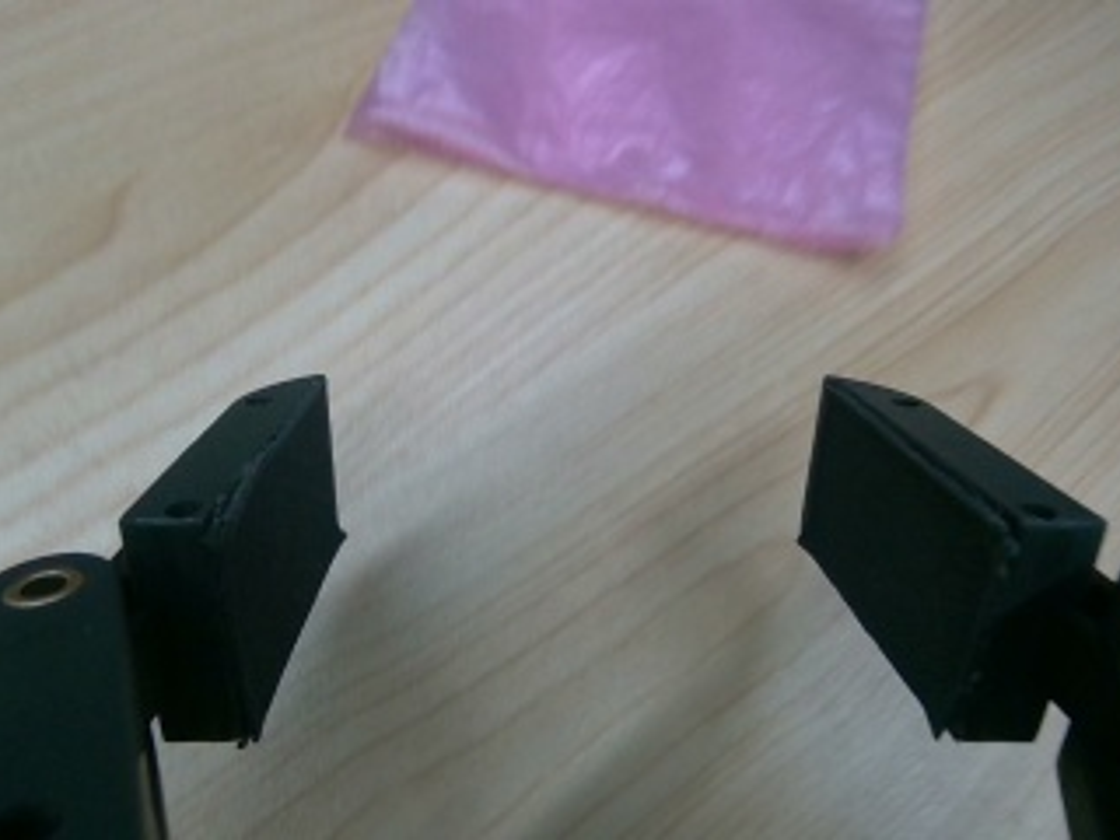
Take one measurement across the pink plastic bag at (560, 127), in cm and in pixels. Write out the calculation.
Actual span ≈ 12.0 cm
Edges: (351, 127), (908, 127)
Apparent span = 908 - 351 = 557 px
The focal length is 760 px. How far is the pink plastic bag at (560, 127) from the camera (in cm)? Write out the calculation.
Depth = focal length · actual span / apparent span = 760 · 12.0 / 557 = 16.4 cm
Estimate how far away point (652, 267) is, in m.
0.142
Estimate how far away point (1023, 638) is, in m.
0.070
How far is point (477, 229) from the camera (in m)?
0.146
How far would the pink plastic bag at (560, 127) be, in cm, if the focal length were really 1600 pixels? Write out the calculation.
Depth = focal length · actual span / apparent span = 1600 · 12.0 / 557 = 34.5 cm
